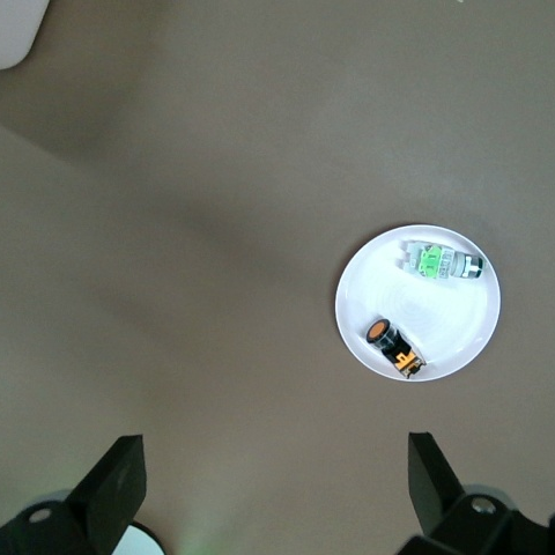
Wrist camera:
Question: Along the tool's pointing axis, how far past the tip is the plate at (445, 317)?
Answer: The plate at (445, 317): 355 mm.

Question: Work out how far left or right the plate at (445, 317) is from the claw.
Answer: Best guess: 177 mm to the right.

